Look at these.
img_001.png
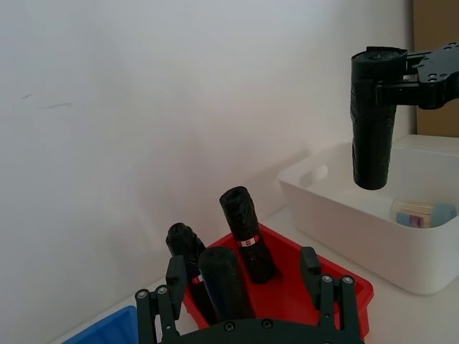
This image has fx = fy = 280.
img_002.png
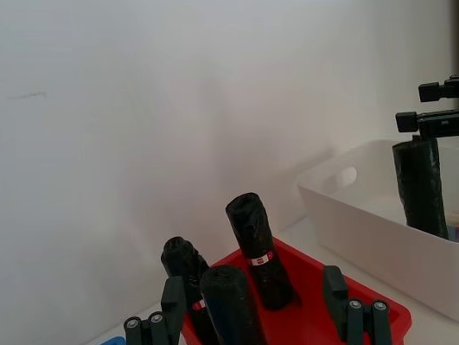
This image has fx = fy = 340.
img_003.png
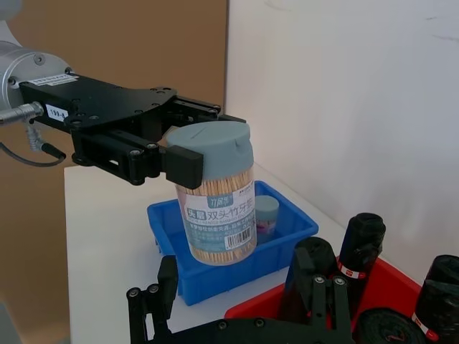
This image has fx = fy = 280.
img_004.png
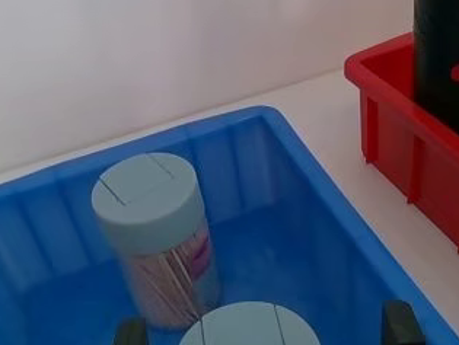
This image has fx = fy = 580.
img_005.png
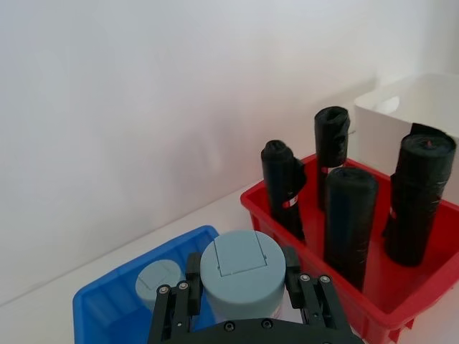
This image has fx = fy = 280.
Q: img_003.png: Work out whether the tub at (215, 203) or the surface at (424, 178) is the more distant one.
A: the surface at (424, 178)
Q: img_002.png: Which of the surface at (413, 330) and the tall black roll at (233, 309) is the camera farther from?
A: the surface at (413, 330)
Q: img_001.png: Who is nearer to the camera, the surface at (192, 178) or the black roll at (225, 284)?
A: the black roll at (225, 284)
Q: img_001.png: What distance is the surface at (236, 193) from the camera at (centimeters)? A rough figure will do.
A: about 41 cm
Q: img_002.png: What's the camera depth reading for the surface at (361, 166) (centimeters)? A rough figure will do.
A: about 60 cm
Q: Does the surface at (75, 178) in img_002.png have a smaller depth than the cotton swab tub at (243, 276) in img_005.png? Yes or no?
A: no
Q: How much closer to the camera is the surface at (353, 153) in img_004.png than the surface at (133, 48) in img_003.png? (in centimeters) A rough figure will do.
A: 31 cm
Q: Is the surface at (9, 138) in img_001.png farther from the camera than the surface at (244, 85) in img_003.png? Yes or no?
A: no
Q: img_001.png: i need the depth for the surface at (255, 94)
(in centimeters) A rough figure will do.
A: about 57 cm
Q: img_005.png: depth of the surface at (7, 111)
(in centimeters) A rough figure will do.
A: about 32 cm
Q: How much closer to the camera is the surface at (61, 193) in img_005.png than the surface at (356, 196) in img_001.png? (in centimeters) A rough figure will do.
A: 22 cm
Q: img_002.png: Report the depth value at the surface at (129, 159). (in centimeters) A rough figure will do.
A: about 49 cm
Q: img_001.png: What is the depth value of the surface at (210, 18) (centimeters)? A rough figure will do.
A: about 50 cm
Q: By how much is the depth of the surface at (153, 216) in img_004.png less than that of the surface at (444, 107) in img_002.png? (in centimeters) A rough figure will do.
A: 54 cm
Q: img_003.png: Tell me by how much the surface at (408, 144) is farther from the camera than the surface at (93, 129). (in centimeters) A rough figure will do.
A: about 28 cm
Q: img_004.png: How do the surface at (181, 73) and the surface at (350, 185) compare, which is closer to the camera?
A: the surface at (350, 185)
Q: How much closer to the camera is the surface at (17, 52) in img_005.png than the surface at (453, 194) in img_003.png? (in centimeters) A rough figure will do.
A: 9 cm
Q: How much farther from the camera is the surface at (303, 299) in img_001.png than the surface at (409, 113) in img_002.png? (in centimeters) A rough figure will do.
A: 10 cm
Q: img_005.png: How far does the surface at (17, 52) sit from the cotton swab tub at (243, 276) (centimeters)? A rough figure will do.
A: about 33 cm
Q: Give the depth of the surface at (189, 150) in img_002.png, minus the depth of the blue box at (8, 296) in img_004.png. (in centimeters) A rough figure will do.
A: 23 cm
